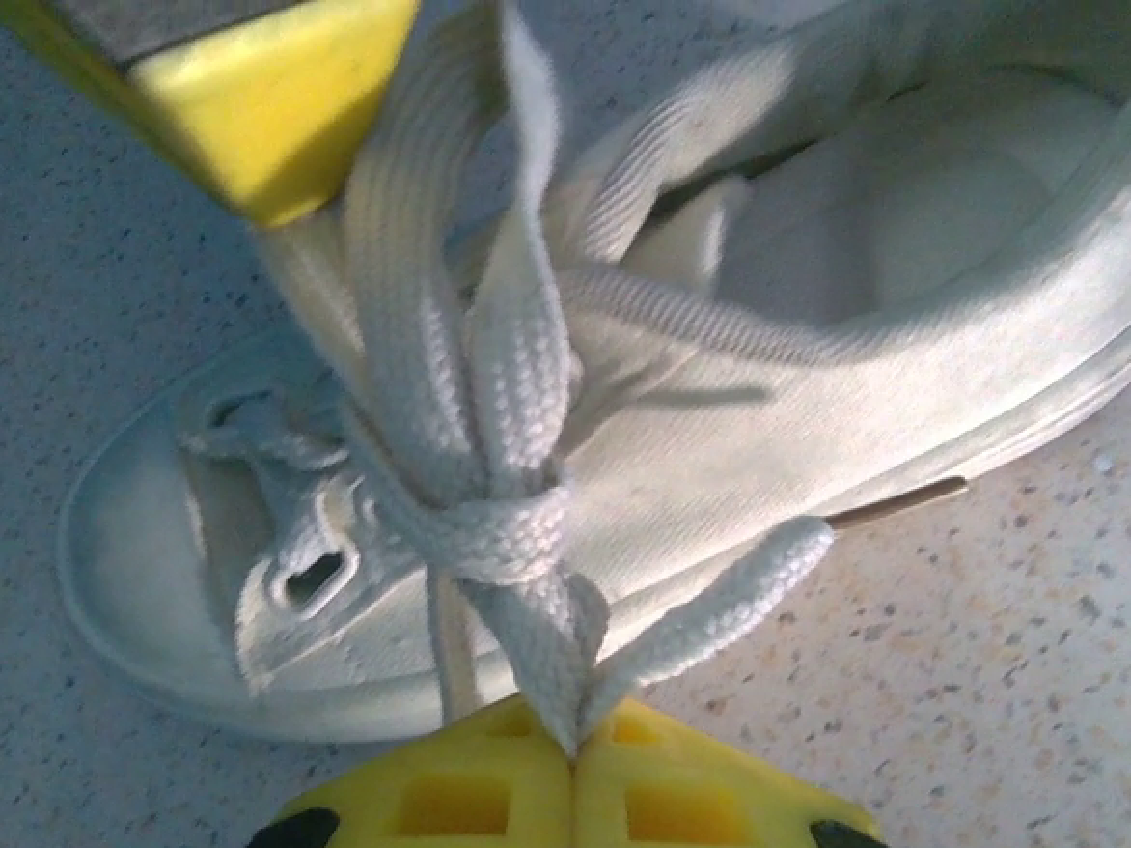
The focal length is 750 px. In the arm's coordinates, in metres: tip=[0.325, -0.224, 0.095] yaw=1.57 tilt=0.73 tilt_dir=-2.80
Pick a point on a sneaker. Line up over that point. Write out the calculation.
Sneaker: at (854, 331)
Going straight down, the gripper lands at: (679, 685)
Error right in the image ≈ 0.037 m
Error up in the image ≈ 0.051 m
Image right, in the arm's axes = (cos(yaw), sin(yaw)) = (cos(1.57), sin(1.57)) = (0.001, 1.000)
Image up, in the arm's axes = (-sin(yaw), cos(yaw)) = (-1.000, 0.001)
Move = error right × image right + error up × image up = 0.037 × (0.001, 1.000) + 0.051 × (-1.000, 0.001) = (-0.051, 0.037) m
New position = tip + move = (0.325, -0.224) + (-0.051, 0.037) = (0.274, -0.187) m
Length of the move = √((-0.051)² + 0.037²) = 0.063 m
Lined up before the move (within 0.02 m)? 0.063 ≥ 0.02, so no
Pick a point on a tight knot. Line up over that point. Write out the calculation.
Tight knot: at (500, 534)
Going straight down, the gripper lands at: (679, 685)
Error right in the image ≈ 0.001 m
Error up in the image ≈ 0.023 m
Image right, in the arm's axes = (cos(yaw), sin(yaw)) = (cos(1.57), sin(1.57)) = (0.001, 1.000)
Image up, in the arm's axes = (-sin(yaw), cos(yaw)) = (-1.000, 0.001)
Move = error right × image right + error up × image up = 0.001 × (0.001, 1.000) + 0.023 × (-1.000, 0.001) = (-0.023, 0.001) m
New position = tip + move = (0.325, -0.224) + (-0.023, 0.001) = (0.302, -0.223) m
Length of the move = √((-0.023)² + 0.001²) = 0.023 m
Lined up before the move (within 0.02 m)? 0.023 ≥ 0.02, so no
